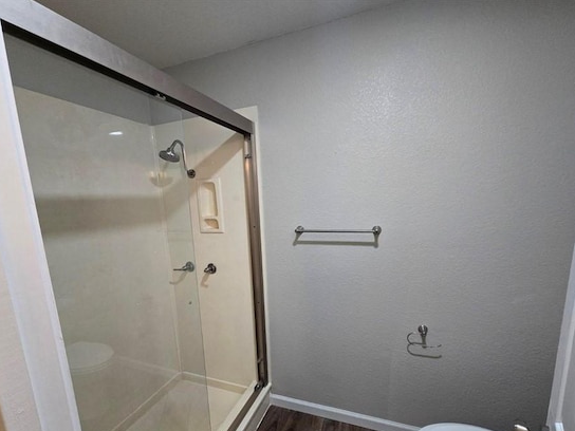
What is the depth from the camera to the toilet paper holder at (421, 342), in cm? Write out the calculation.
Edge pixels: (405, 345), (441, 345)
True span across the line of sight ≈ 19.8 cm
Span in pixels = 441 − 405 = 36 px
Focal length ≈ 270 px
Distance = focal length × true span ÷ span in pixels = 270 × 19.8 ÷ 36 = 148.5 cm
